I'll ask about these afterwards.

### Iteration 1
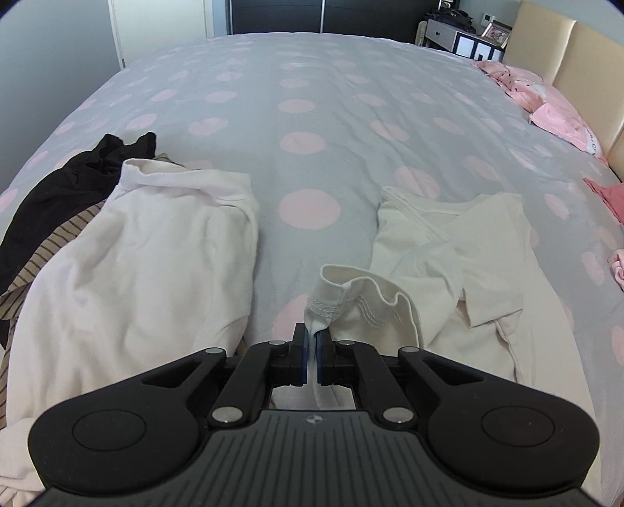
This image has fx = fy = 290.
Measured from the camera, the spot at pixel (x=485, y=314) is 26.6 cm away.

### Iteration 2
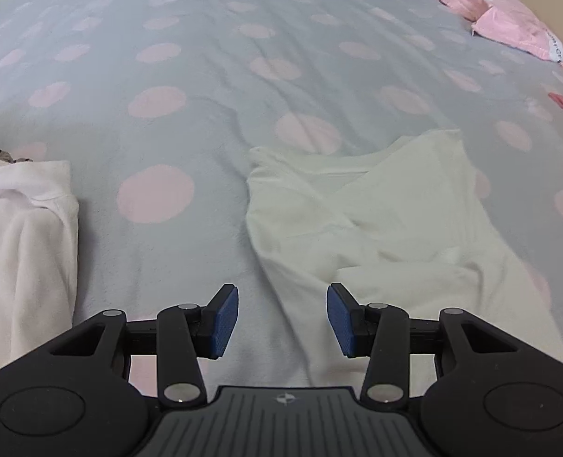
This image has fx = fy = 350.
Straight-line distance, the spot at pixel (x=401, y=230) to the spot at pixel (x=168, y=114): 27.7 cm.
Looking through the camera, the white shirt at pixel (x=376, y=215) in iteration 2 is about 30.0 cm away.
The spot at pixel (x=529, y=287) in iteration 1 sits 30.2 cm from the camera.
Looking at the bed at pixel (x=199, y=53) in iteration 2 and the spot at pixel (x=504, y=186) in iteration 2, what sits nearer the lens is the spot at pixel (x=504, y=186) in iteration 2.
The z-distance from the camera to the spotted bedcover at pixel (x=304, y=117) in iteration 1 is 48.6 cm.
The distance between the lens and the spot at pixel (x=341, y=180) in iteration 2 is 32.4 cm.
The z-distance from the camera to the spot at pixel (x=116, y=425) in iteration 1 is 4.7 cm.
